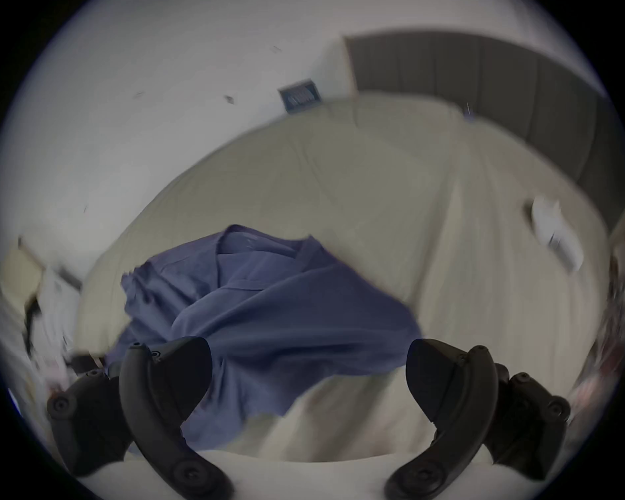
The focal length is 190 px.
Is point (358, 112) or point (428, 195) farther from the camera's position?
point (358, 112)

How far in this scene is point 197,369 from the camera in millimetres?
79

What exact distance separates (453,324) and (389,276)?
83 mm

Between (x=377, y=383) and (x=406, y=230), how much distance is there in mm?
168

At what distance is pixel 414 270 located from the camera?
0.178m

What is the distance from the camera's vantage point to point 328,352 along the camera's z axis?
0.172m

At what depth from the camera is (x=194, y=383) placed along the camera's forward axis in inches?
2.75

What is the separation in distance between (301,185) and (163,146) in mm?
804

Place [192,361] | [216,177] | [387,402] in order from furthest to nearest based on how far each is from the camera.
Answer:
[216,177] → [387,402] → [192,361]

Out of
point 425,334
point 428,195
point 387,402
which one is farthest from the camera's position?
point 428,195

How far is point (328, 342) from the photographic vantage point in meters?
0.173

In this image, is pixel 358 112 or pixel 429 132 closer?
pixel 429 132

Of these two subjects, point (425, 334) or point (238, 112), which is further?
point (238, 112)

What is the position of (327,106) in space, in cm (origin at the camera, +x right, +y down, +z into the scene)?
(5.9, -54.3, 57.9)

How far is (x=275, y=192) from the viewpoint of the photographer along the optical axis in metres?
0.312

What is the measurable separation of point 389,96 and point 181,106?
834mm

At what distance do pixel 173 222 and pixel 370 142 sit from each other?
1.599ft

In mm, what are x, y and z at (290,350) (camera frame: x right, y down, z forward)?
(-23, 105, 179)

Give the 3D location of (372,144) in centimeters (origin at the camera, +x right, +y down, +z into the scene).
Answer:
(11.9, -20.8, 32.2)

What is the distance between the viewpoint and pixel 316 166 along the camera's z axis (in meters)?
0.324

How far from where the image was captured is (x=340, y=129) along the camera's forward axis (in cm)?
40.1

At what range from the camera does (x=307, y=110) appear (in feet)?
2.052

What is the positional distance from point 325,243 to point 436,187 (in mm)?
183
